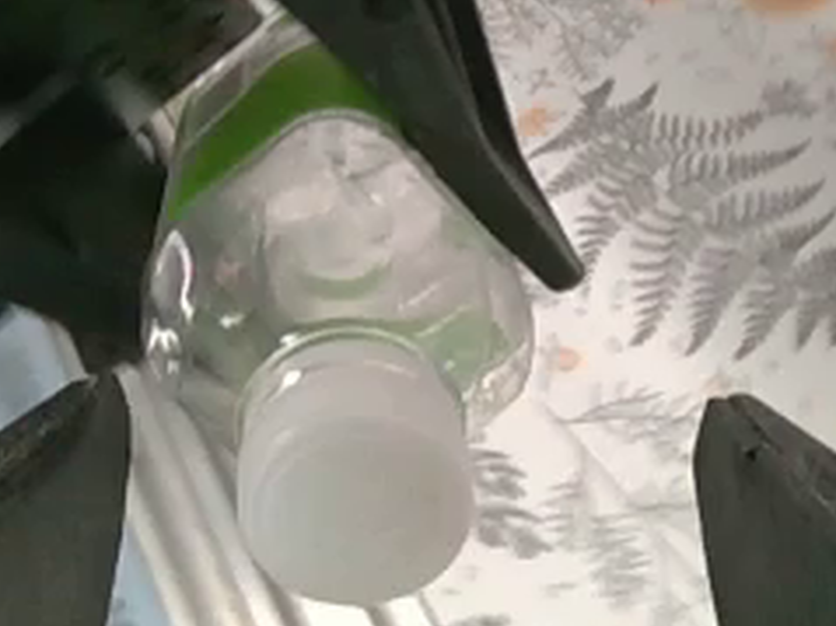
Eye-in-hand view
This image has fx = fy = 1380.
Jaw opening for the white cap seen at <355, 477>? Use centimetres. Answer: 3.0 centimeters.
